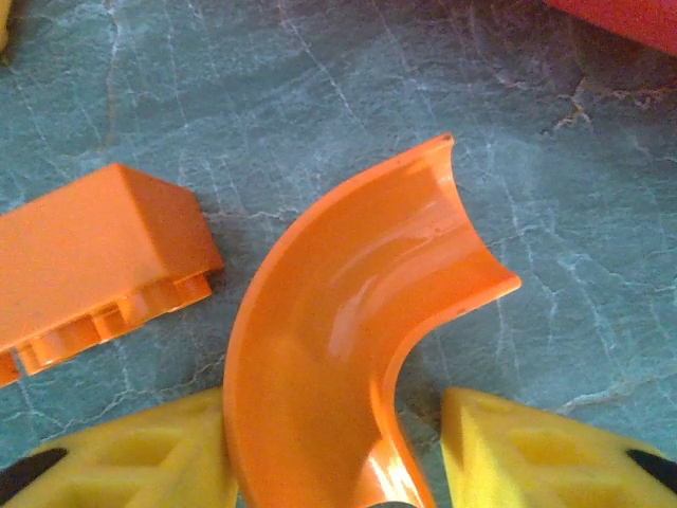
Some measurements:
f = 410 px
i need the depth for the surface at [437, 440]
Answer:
0.094 metres
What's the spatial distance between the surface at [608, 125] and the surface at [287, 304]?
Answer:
0.082 metres
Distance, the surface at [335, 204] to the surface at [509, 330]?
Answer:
0.050 metres
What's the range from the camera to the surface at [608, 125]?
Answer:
0.093 metres
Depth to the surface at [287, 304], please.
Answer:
0.079 metres
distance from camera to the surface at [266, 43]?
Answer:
0.094 metres
